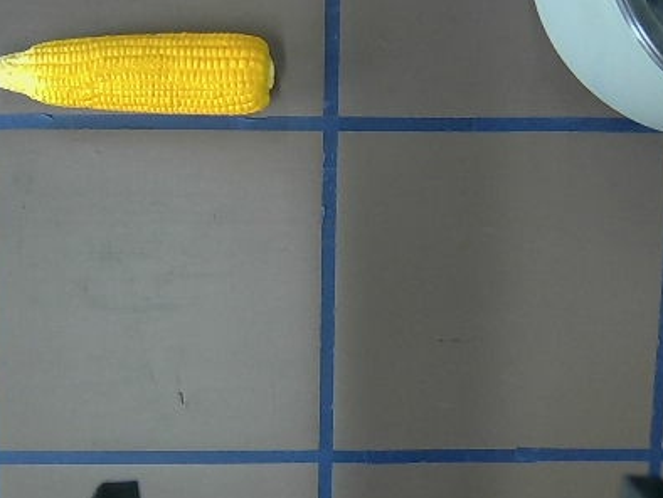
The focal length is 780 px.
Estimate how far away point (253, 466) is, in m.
0.560
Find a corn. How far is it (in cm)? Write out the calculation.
Position in the image: (190, 74)
Endpoints: (128, 36), (128, 110)
Size in pixels = 110 - 36 = 74 px
Actual size ~ 4.6 cm
Depth = focal length * actual size / size in pixels = 780 * 4.6 / 74 = 48.5 cm
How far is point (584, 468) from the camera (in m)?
0.564
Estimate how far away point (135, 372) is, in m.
0.549
